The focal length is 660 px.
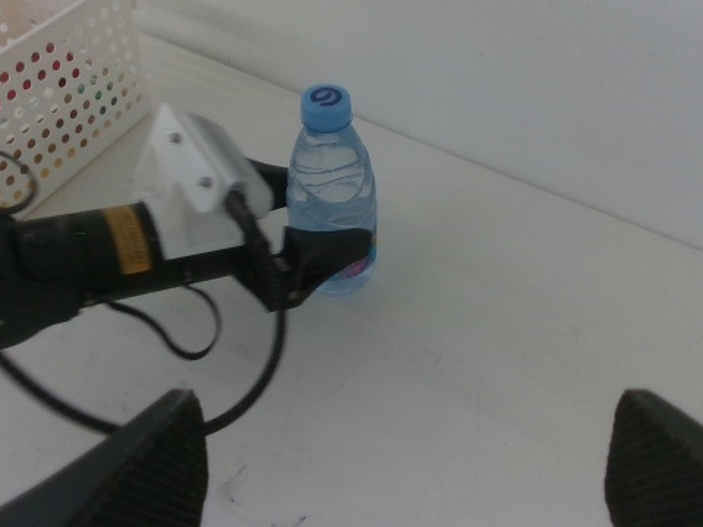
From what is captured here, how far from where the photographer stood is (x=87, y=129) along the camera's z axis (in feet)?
1.962

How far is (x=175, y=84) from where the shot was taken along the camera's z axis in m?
0.712

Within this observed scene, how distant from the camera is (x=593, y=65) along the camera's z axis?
0.504 metres

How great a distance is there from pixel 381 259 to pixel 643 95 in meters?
0.236

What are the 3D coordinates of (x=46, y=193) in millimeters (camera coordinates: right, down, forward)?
(-265, -60, 582)

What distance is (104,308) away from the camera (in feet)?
1.670

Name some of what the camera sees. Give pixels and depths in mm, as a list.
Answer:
- dustbin (22, 59): 500 mm
- bottle (330, 185): 434 mm

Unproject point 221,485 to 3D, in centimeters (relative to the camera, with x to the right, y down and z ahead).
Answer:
(-8.1, 13.9, 41.6)

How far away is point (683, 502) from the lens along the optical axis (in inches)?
3.61

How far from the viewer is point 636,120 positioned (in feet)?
1.688

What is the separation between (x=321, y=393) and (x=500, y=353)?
0.135 meters

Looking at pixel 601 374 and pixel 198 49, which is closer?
pixel 601 374

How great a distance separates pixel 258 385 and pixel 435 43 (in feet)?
1.068

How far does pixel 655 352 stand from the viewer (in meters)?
0.489

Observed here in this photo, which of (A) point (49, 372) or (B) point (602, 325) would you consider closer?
(A) point (49, 372)

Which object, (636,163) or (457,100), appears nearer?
(636,163)

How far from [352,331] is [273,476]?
0.124m

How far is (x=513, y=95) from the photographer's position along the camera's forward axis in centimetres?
56.1
